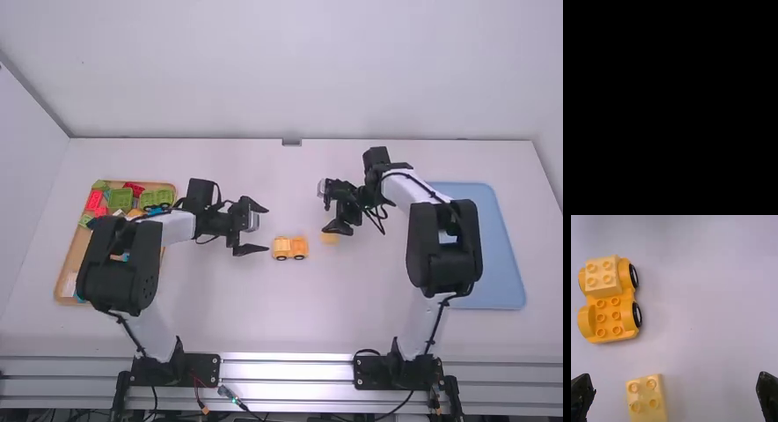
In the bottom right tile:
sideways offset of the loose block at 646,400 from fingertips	left by 1.0 inches
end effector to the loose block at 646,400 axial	1.3 inches
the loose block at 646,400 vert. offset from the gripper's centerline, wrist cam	down by 2.2 inches
